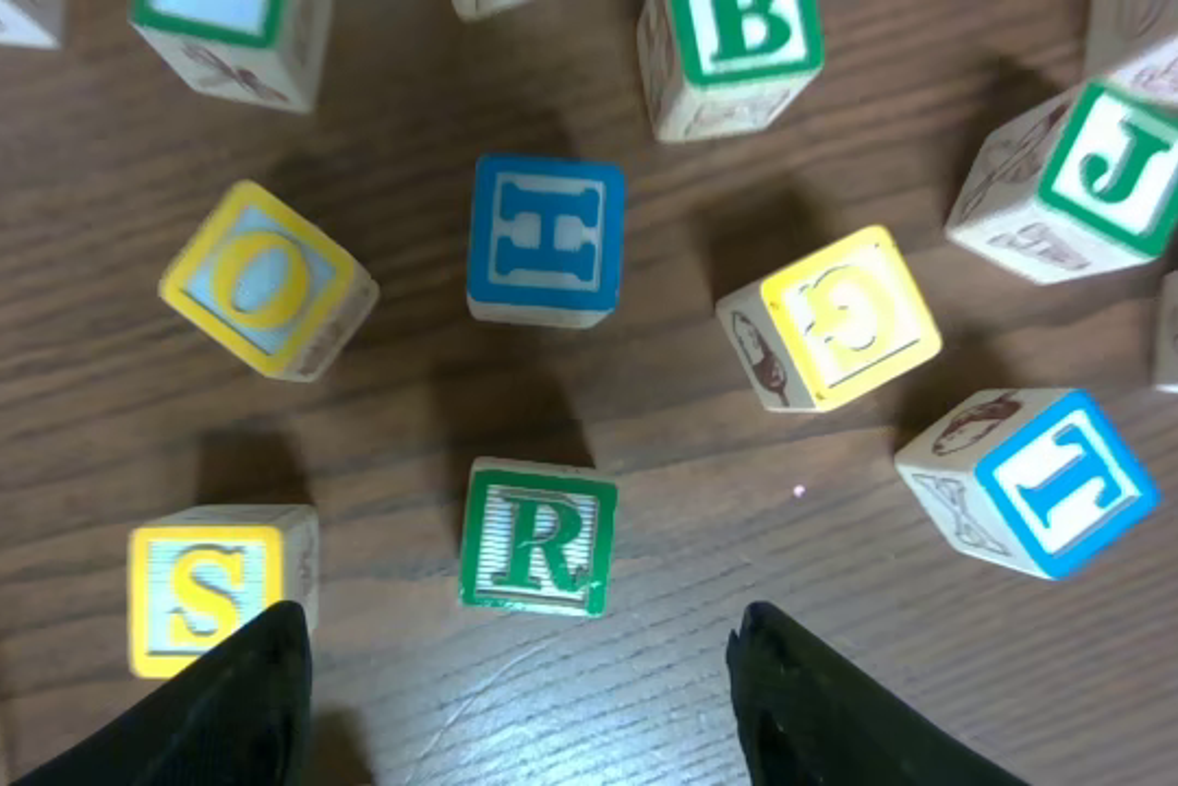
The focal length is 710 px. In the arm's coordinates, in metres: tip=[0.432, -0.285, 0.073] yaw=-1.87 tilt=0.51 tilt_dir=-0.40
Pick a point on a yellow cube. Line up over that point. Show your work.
Yellow cube: at (221, 560)
Spot straight below the gripper: (497, 575)
Error right in the picture ≈ -0.054 m
Error up in the picture ≈ 0.002 m
Picture right, in the arm's axes = (cos(yaw), sin(yaw)) = (cos(-1.87), sin(-1.87)) = (-0.295, -0.956)
Picture up, in the arm's axes = (-sin(yaw), cos(yaw)) = (0.956, -0.295)
Move = error right × picture right + error up × picture up = -0.054 × (-0.295, -0.956) + 0.002 × (0.956, -0.295) = (0.018, 0.051) m
Goal = tip + move = (0.432, -0.285) + (0.018, 0.051) = (0.450, -0.234) m
Length of the move = √(0.018² + 0.051²) = 0.054 m
Lined up before moving (within 0.02 m)? 0.054 ≥ 0.02, so no
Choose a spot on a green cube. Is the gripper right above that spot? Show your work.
Green cube: at (542, 505)
Spot straight below the gripper: (497, 575)
Error right in the picture ≈ 0.009 m
Error up in the picture ≈ 0.014 m
Picture right, in the arm's axes = (cos(yaw), sin(yaw)) = (cos(-1.87), sin(-1.87)) = (-0.295, -0.956)
Picture up, in the arm's axes = (-sin(yaw), cos(yaw)) = (0.956, -0.295)
Move = error right × picture right + error up × picture up = 0.009 × (-0.295, -0.956) + 0.014 × (0.956, -0.295) = (0.011, -0.013) m
Goal = tip + move = (0.432, -0.285) + (0.011, -0.013) = (0.443, -0.298) m
Length of the move = √(0.011² + (-0.013)²) = 0.017 m
Lined up (within 0.02 m)? 0.017 < 0.02, so yes
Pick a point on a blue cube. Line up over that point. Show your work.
Blue cube: at (550, 204)
Spot straight below the gripper: (497, 575)
Error right in the picture ≈ 0.011 m
Error up in the picture ≈ 0.074 m
Picture right, in the arm's axes = (cos(yaw), sin(yaw)) = (cos(-1.87), sin(-1.87)) = (-0.295, -0.956)
Picture up, in the arm's axes = (-sin(yaw), cos(yaw)) = (0.956, -0.295)
Move = error right × picture right + error up × picture up = 0.011 × (-0.295, -0.956) + 0.074 × (0.956, -0.295) = (0.067, -0.032) m
Goal = tip + move = (0.432, -0.285) + (0.067, -0.032) = (0.499, -0.317) m
Length of the move = √(0.067² + (-0.032)²) = 0.074 m
Lined up before moving (within 0.02 m)? 0.074 ≥ 0.02, so no
